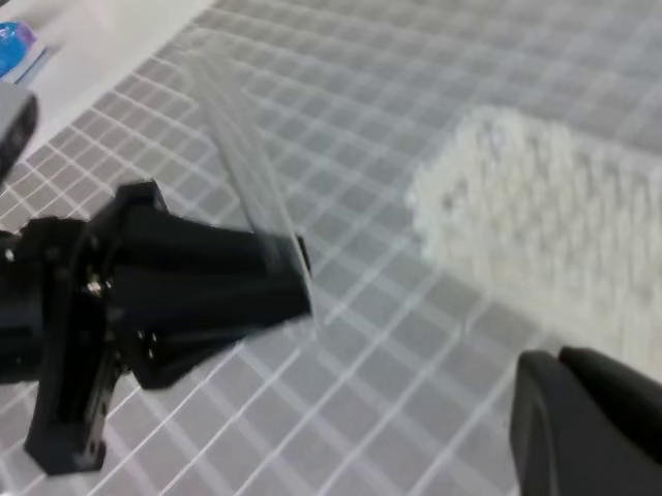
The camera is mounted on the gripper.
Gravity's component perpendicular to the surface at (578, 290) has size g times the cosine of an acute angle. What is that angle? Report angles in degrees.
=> 74
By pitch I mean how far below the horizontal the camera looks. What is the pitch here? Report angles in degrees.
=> 45
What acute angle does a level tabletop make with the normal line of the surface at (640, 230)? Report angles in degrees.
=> 86
